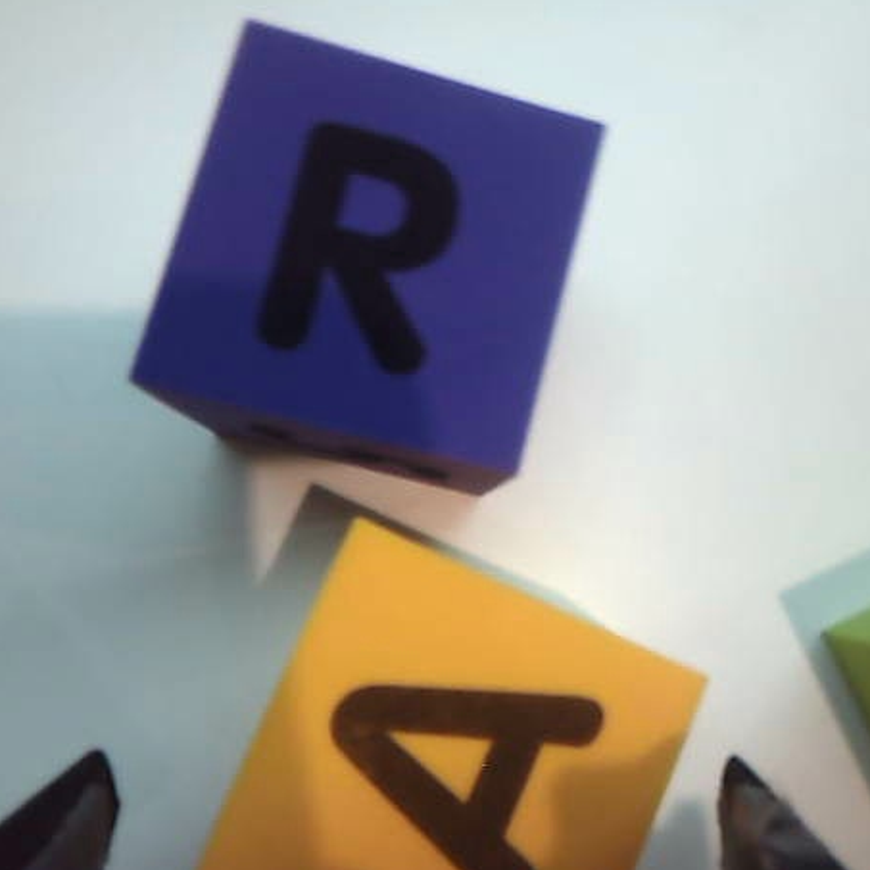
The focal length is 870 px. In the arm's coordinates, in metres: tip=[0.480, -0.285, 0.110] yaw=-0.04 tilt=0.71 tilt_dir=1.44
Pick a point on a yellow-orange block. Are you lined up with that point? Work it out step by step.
Yellow-orange block: at (454, 734)
Going straight down, the gripper lands at: (413, 775)
Offset right in the picture ≈ 0.005 m
Offset up in the picture ≈ 0.004 m
Picture right, in the arm's axes = (cos(yaw), sin(yaw)) = (cos(-0.04), sin(-0.04)) = (0.999, -0.040)
Picture up, in the arm's axes = (-sin(yaw), cos(yaw)) = (0.040, 0.999)
Move = offset right × picture right + offset up × picture up = 0.005 × (0.999, -0.040) + 0.004 × (0.040, 0.999) = (0.005, 0.004) m
Target = tip + move = (0.480, -0.285) + (0.005, 0.004) = (0.485, -0.281) m
Distance to move = √(0.005² + 0.004²) = 0.006 m
Lined up (within 0.02 m)? 0.006 < 0.02, so yes
